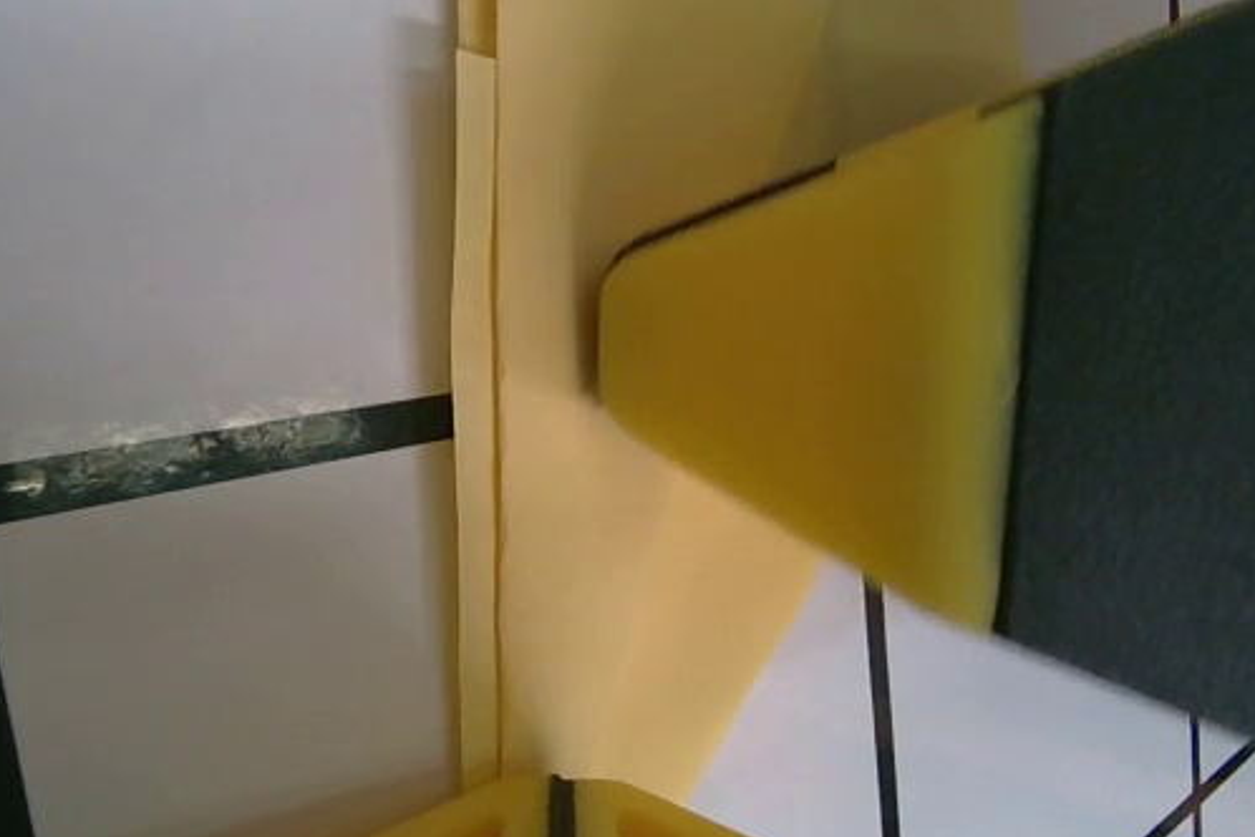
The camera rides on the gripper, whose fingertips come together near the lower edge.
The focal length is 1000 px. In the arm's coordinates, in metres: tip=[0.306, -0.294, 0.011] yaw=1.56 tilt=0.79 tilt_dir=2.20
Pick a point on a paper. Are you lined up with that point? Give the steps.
Paper: at (628, 160)
Where the gripper would land if it went straight down: (538, 819)
Offset right in the image: about 0.009 m
Offset up in the image: about 0.064 m
Image right, in the arm's axes = (cos(yaw), sin(yaw)) = (cos(1.56), sin(1.56)) = (0.011, 1.000)
Image up, in the arm's axes = (-sin(yaw), cos(yaw)) = (-1.000, 0.011)
Move = offset right * image right + offset up * image up = 0.009 * (0.011, 1.000) + 0.064 * (-1.000, 0.011) = (-0.064, 0.010) m
Goal = tip + move = (0.306, -0.294) + (-0.064, 0.010) = (0.242, -0.284) m
Length of the move = sqrt((-0.064)^2 + 0.010^2) = 0.065 m
Lined up (within 0.02 m)? 0.065 >= 0.02, so no
